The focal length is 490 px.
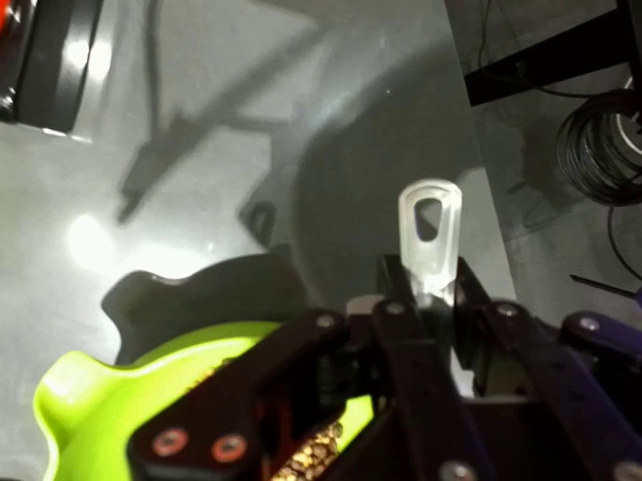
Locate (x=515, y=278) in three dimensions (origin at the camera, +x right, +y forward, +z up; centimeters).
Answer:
(54.9, 136.3, -10.8)

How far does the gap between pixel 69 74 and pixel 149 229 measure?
0.307ft

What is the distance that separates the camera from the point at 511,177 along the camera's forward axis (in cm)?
131.1

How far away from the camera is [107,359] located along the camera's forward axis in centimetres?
30.4

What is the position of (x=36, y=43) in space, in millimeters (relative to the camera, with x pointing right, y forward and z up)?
(-125, 220, 87)

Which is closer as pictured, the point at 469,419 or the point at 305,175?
the point at 469,419

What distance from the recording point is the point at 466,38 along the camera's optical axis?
3.952ft

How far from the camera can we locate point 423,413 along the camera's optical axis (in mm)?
82

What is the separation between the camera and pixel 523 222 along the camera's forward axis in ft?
4.389

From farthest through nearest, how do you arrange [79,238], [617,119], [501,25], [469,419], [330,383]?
[501,25], [617,119], [79,238], [330,383], [469,419]

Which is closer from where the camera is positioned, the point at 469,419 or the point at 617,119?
the point at 469,419

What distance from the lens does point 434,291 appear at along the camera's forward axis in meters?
0.149

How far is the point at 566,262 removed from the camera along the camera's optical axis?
1375 millimetres

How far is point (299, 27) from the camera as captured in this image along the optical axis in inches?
11.86

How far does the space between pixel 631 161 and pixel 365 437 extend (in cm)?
67.8

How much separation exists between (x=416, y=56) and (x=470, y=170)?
83mm

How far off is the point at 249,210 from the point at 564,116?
125.0 cm
